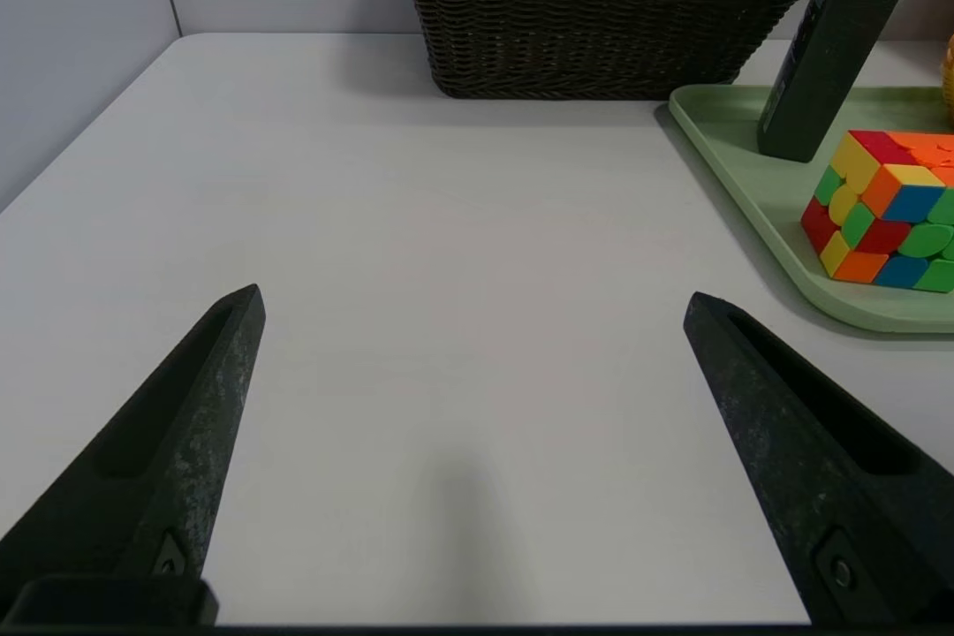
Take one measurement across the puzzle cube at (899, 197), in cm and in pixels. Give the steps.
Physical size: about 7.3 cm
Opposite edges: (894, 286), (904, 133)
Size in the image = sqrt((904 - 894)^2 + (286 - 133)^2) = 153 px
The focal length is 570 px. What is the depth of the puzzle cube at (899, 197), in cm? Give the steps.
Distance = focal length * physical size / size in the image = 570 * 7.3 / 153 = 27.2 cm
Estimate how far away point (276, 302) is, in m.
0.27
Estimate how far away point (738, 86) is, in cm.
43.3
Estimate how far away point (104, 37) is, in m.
0.44
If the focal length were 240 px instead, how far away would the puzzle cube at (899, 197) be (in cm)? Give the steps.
Distance = focal length * physical size / size in the image = 240 * 7.3 / 153 = 11.5 cm
